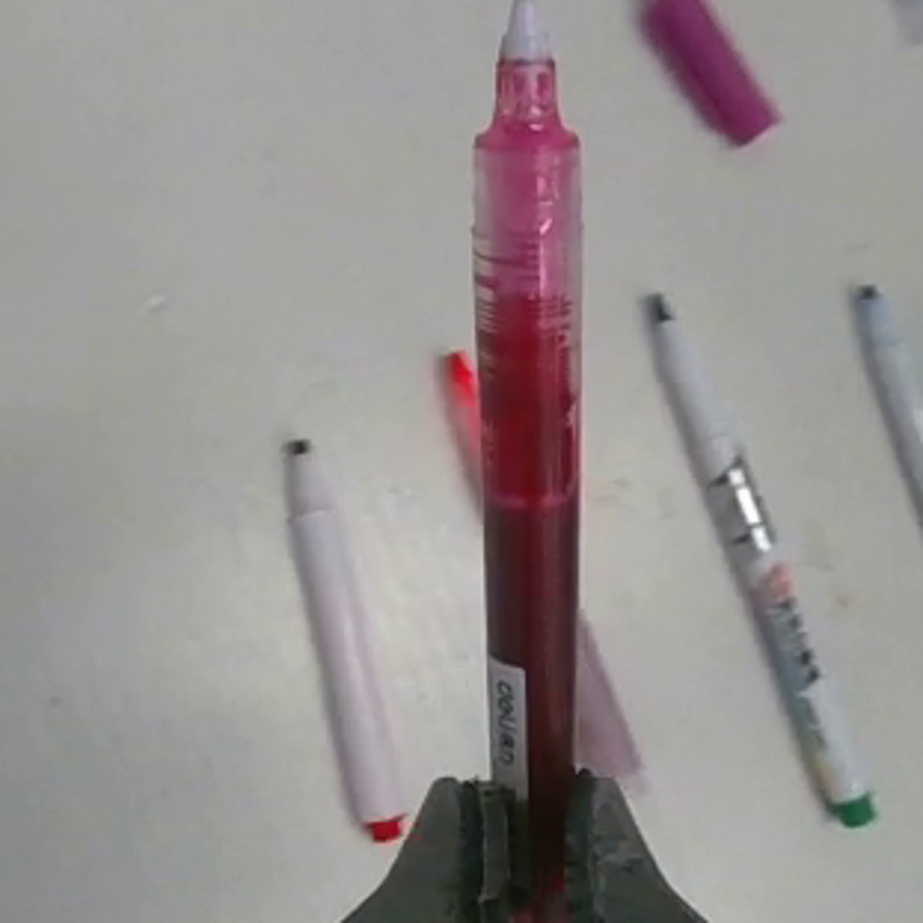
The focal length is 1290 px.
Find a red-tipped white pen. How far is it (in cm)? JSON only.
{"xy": [360, 725], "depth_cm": 27.3}
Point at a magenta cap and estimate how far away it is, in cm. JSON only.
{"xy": [684, 28], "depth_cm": 29.7}
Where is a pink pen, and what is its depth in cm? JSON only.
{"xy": [526, 256], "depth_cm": 7.8}
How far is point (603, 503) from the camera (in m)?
0.299
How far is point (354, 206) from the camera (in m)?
0.279
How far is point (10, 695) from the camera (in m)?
0.254
